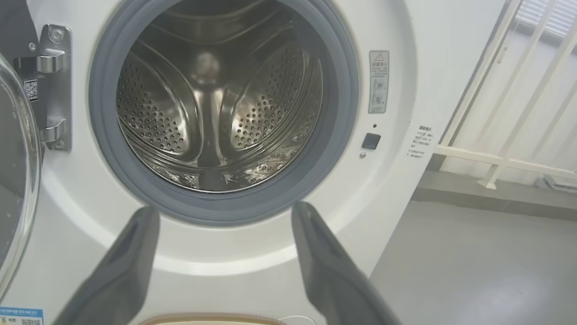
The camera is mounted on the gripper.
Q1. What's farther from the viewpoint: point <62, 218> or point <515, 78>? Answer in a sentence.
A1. Of point <62, 218> and point <515, 78>, the more distant from the viewpoint is point <515, 78>.

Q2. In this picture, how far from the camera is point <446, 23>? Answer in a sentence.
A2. Measured from the camera, point <446, 23> is 0.41 metres away.

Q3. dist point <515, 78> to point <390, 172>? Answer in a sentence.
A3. A string stretched from point <515, 78> to point <390, 172> would measure 1.22 metres.

